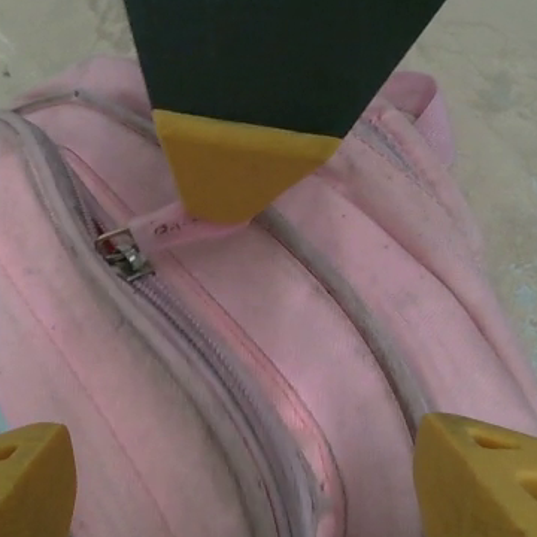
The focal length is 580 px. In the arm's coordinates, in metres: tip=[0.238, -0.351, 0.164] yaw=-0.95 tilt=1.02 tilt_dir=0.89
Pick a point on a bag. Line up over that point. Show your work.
Bag: at (308, 294)
Going straight down, the gripper lands at: (322, 476)
Gap right in the picture ≈ -0.001 m
Gap up in the picture ≈ 0.044 m
Picture right, in the arm's axes = (cos(yaw), sin(yaw)) = (cos(-0.95), sin(-0.95)) = (0.582, -0.813)
Picture up, in the arm's axes = (-sin(yaw), cos(yaw)) = (0.813, 0.582)
Move = gap right × picture right + gap up × picture up = -0.001 × (0.582, -0.813) + 0.044 × (0.813, 0.582) = (0.035, 0.026) m
Target = tip + move = (0.238, -0.351) + (0.035, 0.026) = (0.273, -0.325) m
Length of the move = √(0.035² + 0.026²) = 0.044 m
Lined up already (within 0.02 m)? 0.044 ≥ 0.02, so no
